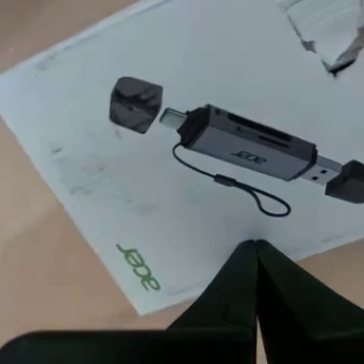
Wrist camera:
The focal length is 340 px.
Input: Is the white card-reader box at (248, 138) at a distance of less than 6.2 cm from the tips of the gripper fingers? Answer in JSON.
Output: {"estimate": true}
